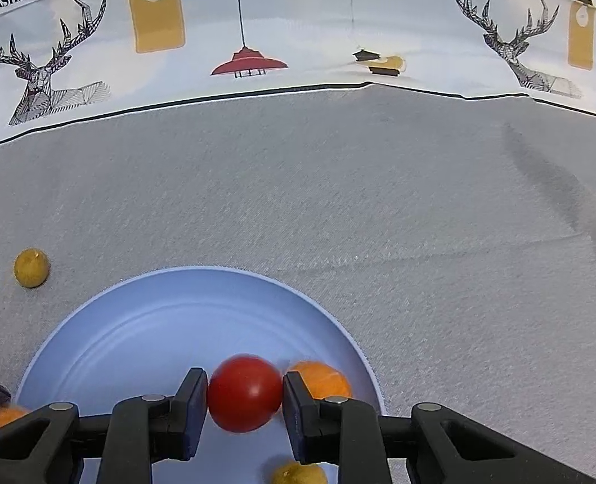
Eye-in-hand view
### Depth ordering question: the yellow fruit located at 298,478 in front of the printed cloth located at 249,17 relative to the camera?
yep

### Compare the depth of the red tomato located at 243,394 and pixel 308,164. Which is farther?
pixel 308,164

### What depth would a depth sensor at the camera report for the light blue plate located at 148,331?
24.0 cm

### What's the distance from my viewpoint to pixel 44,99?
41.4 cm

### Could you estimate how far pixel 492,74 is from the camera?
47.2 cm

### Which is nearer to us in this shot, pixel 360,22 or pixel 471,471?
pixel 471,471

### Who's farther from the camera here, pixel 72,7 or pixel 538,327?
pixel 72,7

